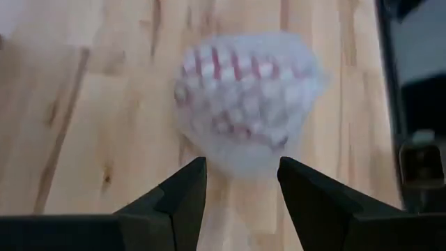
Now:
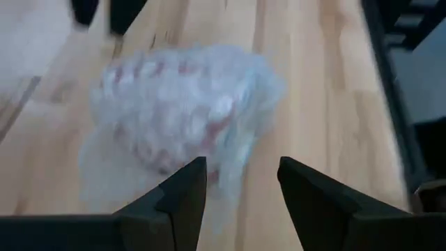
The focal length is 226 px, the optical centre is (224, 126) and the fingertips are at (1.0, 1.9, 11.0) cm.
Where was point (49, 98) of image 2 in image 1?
[103, 70]
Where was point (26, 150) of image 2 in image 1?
[100, 120]
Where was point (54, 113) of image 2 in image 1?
[111, 85]
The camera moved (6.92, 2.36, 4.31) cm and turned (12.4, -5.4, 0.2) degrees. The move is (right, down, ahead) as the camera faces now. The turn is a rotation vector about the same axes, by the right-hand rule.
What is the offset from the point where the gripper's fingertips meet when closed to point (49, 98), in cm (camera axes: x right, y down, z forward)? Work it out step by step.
In image 1: (103, 70)
Lens distortion: small
With the camera's turn undone = (103, 70) rotated by (-12.4, 5.4, -0.2) degrees = (132, 122)
Parallax in x = 132 - 49 = 83 px
Pixels from centre = 132 - 224 = -92 px
Depth = (focal length * move right - pixels from centre * move ahead) / parallax = (226 * 6.92 - (-92) * 4.31) / 83 = (1563.92 - (-396.52)) / 83 = 1960.44 / 83 = 23.6 cm
Right of the camera ~ -18.5 cm
Down from the camera ~ -3.0 cm
From the fingertips = (right, down, depth) - fingertips = (-18.5, -3.0, 23.6) - (1.0, 1.9, 11.0) = (-19.5, -4.9, 12.6) cm
Between the fingers? no
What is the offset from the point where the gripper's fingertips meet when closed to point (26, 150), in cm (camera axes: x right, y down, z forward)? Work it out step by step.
In image 1: (100, 120)
Lens distortion: small
With the camera's turn undone = (100, 120) rotated by (-12.4, 5.4, -0.2) degrees = (125, 169)
Parallax in x = 125 - 26 = 99 px
Pixels from centre = 125 - 224 = -99 px
Depth = (focal length * move right - pixels from centre * move ahead) / parallax = (226 * 6.92 - (-99) * 4.31) / 99 = (1563.92 - (-426.69)) / 99 = 1990.61 / 99 = 20.1 cm
Right of the camera ~ -17.9 cm
Down from the camera ~ 2.2 cm
From the fingertips = (right, down, depth) - fingertips = (-17.9, 2.2, 20.1) - (1.0, 1.9, 11.0) = (-18.9, 0.3, 9.1) cm
Between the fingers? no
